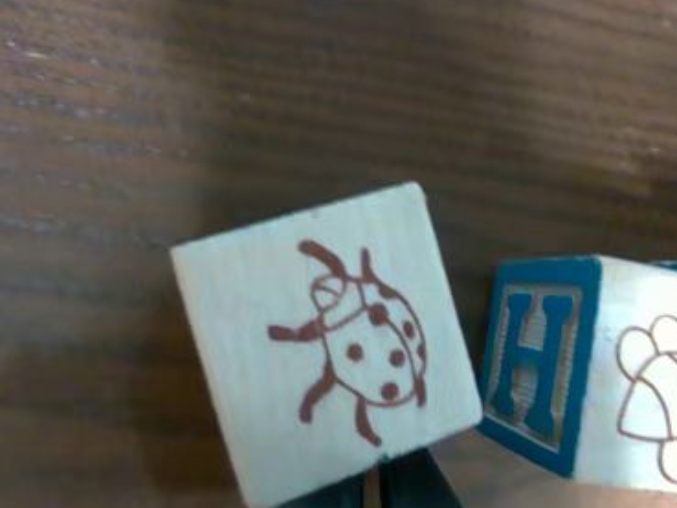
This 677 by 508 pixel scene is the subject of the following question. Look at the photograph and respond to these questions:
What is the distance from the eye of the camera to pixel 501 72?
0.348ft

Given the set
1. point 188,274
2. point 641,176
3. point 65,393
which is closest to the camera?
point 188,274

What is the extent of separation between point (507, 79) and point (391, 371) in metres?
0.063

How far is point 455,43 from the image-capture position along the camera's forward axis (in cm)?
10.4

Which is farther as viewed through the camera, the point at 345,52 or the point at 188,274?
the point at 345,52

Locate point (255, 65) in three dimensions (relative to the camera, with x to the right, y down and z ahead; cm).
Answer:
(-1.3, -3.1, 9.6)

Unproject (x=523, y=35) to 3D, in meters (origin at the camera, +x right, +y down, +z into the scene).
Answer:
(0.034, -0.040, 0.107)

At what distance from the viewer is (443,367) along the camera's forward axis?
0.071 metres

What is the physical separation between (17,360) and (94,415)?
1.3 cm

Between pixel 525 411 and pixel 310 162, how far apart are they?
0.169ft

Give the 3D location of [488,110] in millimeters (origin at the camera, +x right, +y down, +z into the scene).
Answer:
(27, -26, 105)

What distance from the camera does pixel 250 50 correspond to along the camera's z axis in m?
0.096

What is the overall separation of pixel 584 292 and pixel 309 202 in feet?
0.146

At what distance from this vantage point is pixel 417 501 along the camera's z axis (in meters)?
0.068

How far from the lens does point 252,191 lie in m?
0.096

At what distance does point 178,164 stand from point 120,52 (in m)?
0.019

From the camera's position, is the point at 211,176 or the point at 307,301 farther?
the point at 211,176

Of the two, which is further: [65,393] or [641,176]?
[641,176]

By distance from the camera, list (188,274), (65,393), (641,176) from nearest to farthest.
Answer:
(188,274), (65,393), (641,176)

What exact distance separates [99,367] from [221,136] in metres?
0.040

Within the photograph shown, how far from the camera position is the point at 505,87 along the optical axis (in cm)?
10.6

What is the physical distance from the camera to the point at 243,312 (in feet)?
0.217

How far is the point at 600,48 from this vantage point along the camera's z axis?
111 mm
